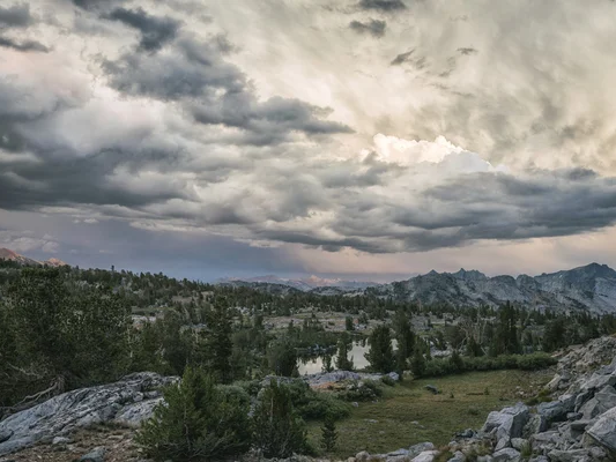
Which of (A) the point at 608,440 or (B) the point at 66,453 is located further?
(B) the point at 66,453

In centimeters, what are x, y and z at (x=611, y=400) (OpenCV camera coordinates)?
(1234, 687, 1621)

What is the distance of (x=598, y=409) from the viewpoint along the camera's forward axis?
16104 millimetres

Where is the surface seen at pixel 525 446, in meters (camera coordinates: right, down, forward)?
(8.31, 8.23, 15.33)

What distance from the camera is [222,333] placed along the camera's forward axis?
183 feet

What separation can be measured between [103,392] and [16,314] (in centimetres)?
1212

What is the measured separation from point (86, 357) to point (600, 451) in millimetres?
36781

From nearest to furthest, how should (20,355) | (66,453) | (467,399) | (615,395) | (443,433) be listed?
1. (615,395)
2. (66,453)
3. (443,433)
4. (20,355)
5. (467,399)

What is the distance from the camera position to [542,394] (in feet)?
123

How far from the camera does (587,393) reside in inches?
723

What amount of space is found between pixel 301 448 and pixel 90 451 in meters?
10.3

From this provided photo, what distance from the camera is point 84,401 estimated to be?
27.1 metres

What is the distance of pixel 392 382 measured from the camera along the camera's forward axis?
58.0 m

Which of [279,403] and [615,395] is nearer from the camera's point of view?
[615,395]

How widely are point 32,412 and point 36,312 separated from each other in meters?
9.94

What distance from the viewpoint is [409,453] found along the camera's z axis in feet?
69.1

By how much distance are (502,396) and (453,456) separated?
33.3 meters

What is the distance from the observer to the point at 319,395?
4195 cm

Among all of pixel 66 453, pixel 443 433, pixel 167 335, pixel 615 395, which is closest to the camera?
pixel 615 395

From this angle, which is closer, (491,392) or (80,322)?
(80,322)

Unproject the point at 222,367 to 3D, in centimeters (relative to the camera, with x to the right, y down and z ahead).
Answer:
(-1169, 1880, 5602)

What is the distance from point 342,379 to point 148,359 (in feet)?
91.4

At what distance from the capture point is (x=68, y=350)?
3477 cm
